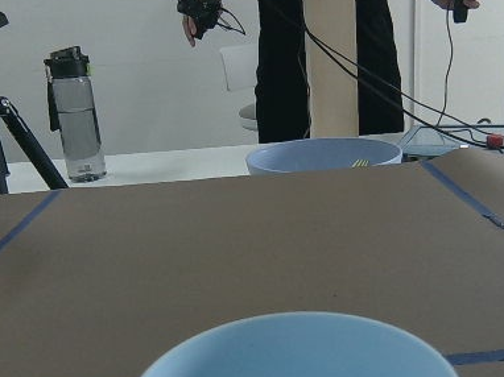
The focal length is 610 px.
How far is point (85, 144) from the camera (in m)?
1.095
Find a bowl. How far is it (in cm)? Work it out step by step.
Pixel: (306, 154)
Edge pixels: (245, 159), (398, 147)
Size in pixels = √((398 - 245)² + (159 - 147)²) = 153 px
Real size ≈ 19.8 cm
Depth = focal length · real size / size in pixels = 610 · 19.8 / 153 = 78.9 cm
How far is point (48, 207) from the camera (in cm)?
60.5
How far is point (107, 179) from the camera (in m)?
1.122
